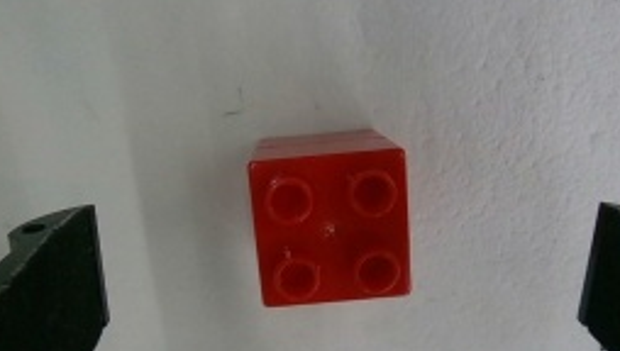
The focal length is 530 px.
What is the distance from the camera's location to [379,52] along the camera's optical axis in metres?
0.143

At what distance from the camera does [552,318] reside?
16.1 centimetres

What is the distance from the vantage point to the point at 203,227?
0.484 feet

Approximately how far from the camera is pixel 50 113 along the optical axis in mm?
139

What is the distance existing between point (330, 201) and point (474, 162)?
60 millimetres

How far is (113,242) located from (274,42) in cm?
7.1

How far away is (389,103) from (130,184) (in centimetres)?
7.4

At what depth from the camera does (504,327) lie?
161 millimetres

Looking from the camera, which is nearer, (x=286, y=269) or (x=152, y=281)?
(x=286, y=269)

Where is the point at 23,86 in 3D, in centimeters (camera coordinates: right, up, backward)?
(-7.6, 2.3, -13.8)

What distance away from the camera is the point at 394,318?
0.516 ft

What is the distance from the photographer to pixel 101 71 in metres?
0.138

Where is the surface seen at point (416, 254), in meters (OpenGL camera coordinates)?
(0.030, -0.023, -0.153)

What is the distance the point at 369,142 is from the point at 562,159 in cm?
6.7

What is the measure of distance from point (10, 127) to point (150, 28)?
47mm

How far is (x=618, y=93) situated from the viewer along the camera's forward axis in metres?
0.150

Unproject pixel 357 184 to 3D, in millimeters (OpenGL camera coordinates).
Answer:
(9, -2, -105)

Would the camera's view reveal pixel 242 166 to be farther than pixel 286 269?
Yes

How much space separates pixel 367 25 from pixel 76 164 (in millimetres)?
86

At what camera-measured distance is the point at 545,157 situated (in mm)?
152
